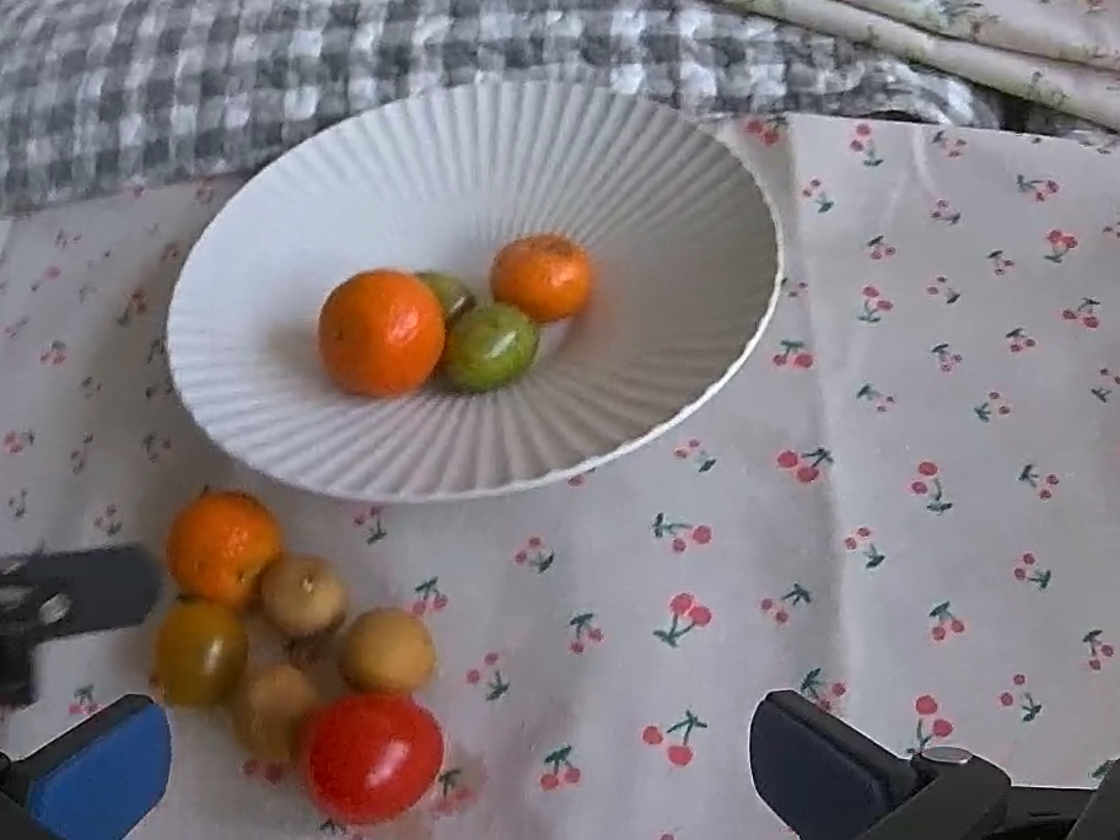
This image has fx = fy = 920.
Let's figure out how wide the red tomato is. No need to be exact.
4 cm

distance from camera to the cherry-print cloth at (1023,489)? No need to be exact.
25 cm

